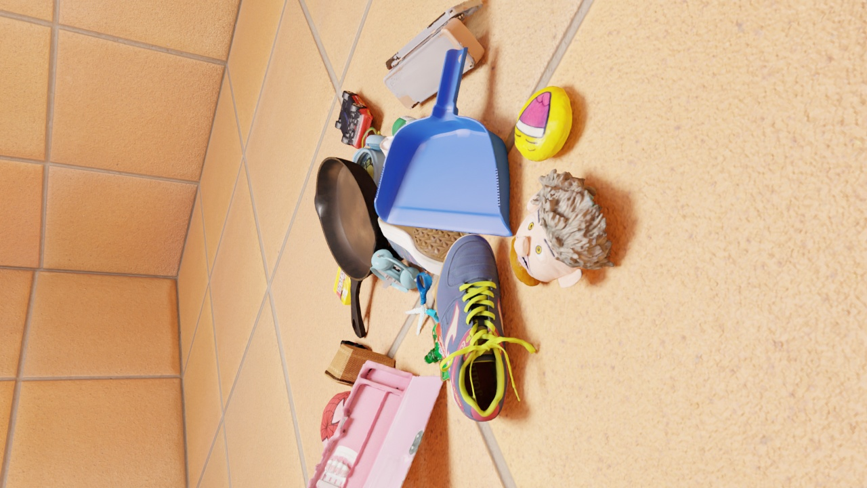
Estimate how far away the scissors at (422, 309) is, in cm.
98.6
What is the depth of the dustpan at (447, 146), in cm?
89.1
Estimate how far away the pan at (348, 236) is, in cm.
115.1
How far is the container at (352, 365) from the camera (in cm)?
108.2
